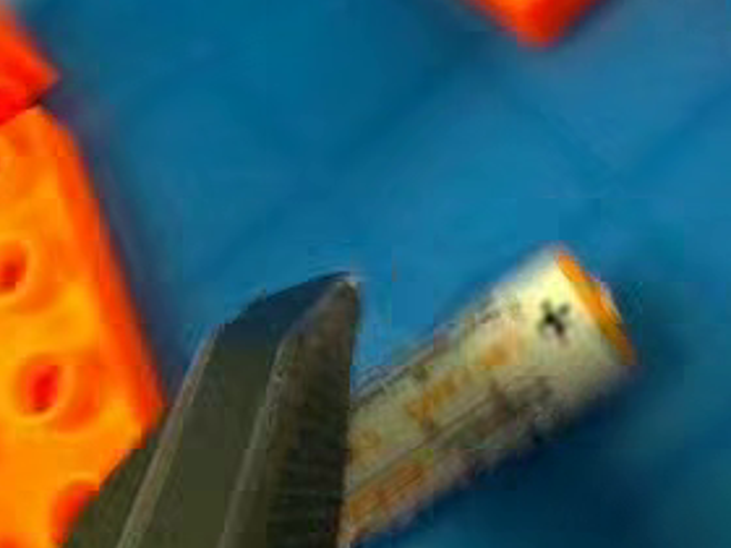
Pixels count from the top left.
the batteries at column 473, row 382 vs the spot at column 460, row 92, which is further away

The farther one is the spot at column 460, row 92.

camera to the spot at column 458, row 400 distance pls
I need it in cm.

10.6 cm.

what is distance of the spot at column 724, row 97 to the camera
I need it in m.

It's 0.118 m away.

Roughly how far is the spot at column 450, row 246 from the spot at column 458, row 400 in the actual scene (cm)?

Around 2.4 cm, point to point.

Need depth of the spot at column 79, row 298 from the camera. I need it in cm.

12.7 cm.

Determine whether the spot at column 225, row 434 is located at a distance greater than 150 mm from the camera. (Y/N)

N

